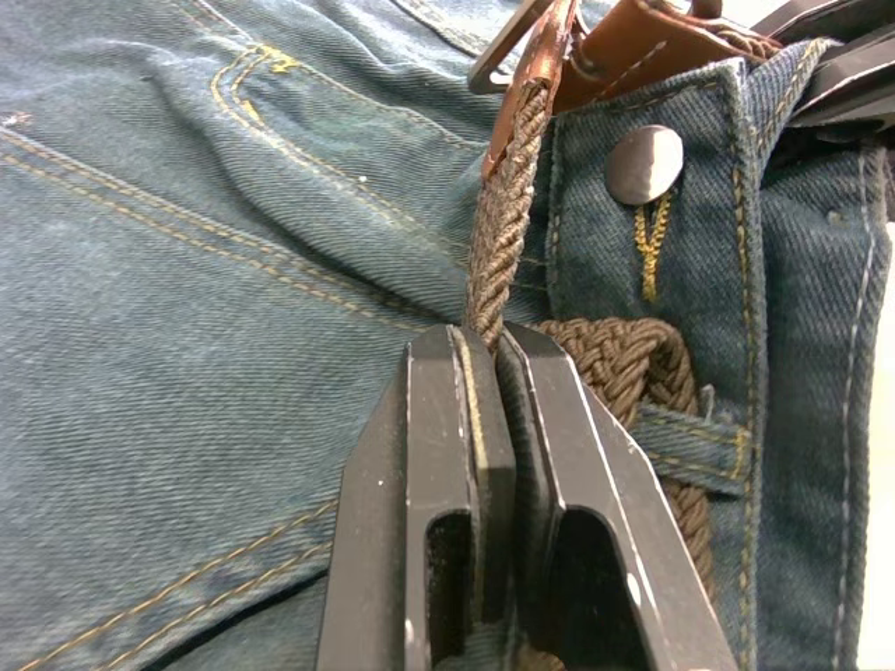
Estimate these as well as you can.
Prompt: For a 3 cm opening, is the metal waist button @ <645, 164> narrow enough?
Response: yes

Prompt: I need the actual distance from the braided belt @ <504, 210> to the metal waist button @ <645, 164>, not the on-screen one.
Response: 4 cm

Prompt: Which object lies further away from the lens, the braided belt @ <504, 210> or the metal waist button @ <645, 164>?
Response: the metal waist button

